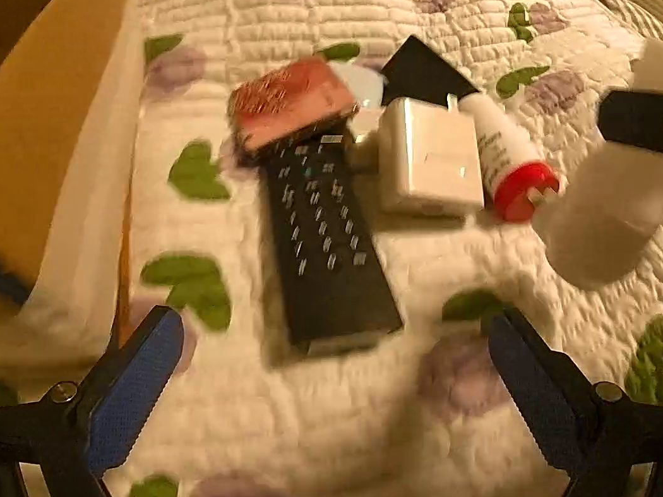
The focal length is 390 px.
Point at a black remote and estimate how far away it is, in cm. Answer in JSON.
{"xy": [338, 300], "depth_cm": 13.9}
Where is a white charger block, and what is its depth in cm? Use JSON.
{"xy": [430, 164], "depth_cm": 17.3}
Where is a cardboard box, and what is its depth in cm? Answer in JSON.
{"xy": [5, 261], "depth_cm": 6.7}
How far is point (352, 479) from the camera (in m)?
0.11
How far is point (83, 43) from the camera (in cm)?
11.5
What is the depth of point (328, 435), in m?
0.12
